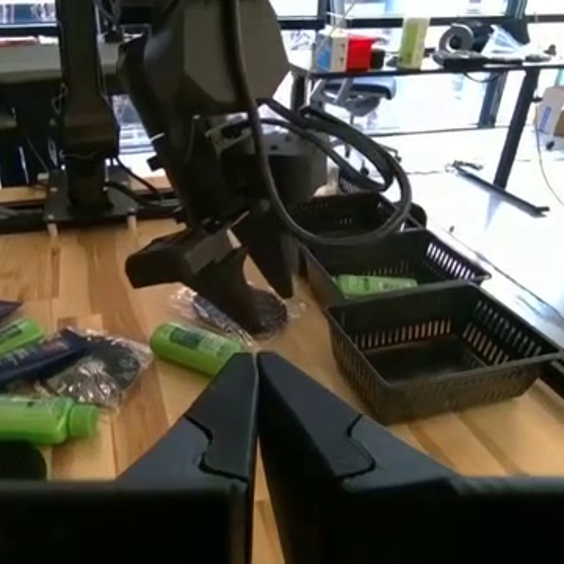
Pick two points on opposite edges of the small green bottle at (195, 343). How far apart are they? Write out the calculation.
Actual size ≈ 3.4 cm
Endpoints: (188, 367), (200, 329)
Apparent size = √((200 − 188)² + (367 − 329)²) = 40 px
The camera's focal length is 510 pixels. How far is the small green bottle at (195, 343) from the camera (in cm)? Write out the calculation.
Depth = focal length × actual size / apparent size = 510 × 3.4 / 40 = 43.4 cm
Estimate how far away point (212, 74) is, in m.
0.26
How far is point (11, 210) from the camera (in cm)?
68.3
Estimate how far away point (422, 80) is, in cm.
372.6
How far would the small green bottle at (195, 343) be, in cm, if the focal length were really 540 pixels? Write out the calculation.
Depth = focal length × actual size / apparent size = 540 × 3.4 / 40 = 45.9 cm
